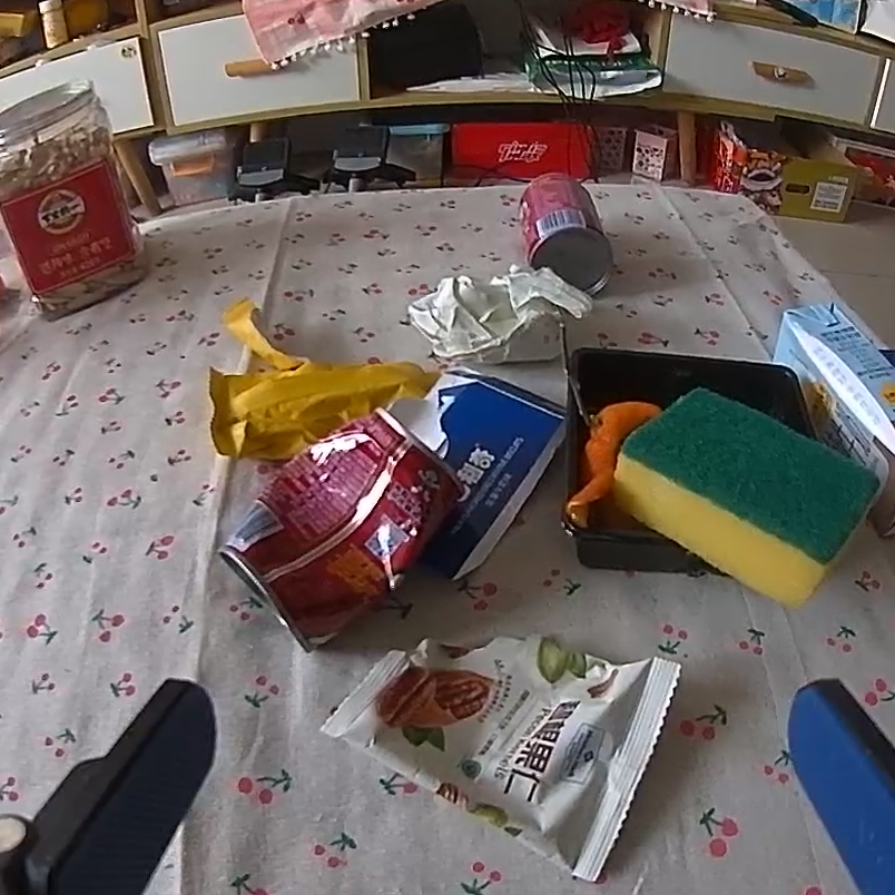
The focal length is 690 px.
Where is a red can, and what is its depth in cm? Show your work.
Pixel: (345, 514)
Endpoints: (262, 594), (424, 448)
Span in the image = √((424 - 262)² + (594 - 448)²) = 218 px
Physical span ≈ 7.5 cm
Depth = focal length · physical span / span in the image = 690 · 7.5 / 218 = 23.7 cm
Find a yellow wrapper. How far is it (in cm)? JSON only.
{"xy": [277, 409], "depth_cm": 31.3}
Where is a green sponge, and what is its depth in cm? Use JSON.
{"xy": [759, 500], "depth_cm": 21.7}
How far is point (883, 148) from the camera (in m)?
1.208
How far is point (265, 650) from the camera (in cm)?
24.7
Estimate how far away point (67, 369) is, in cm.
35.7
